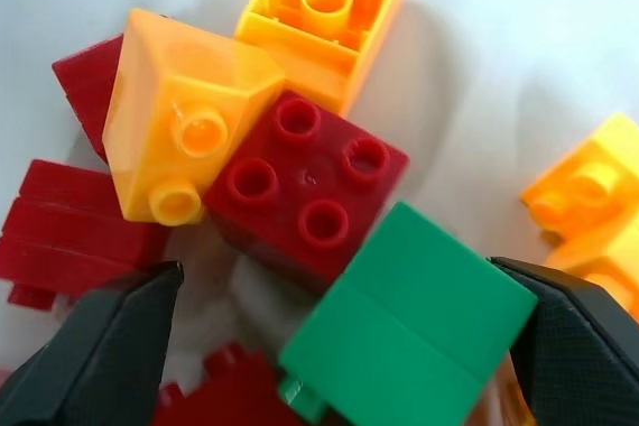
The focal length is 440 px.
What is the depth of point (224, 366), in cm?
9.5
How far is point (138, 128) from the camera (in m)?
0.08
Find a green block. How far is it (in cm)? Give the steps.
Location: (409, 333)
Edge pixels: (350, 422), (472, 251)
Apparent span = sqrt((472 - 350)^2 + (422 - 251)^2) = 210 px
Real span ≈ 3.9 cm
Depth = focal length * real span / apparent span = 440 * 3.9 / 210 = 8.2 cm
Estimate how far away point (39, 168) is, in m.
0.10
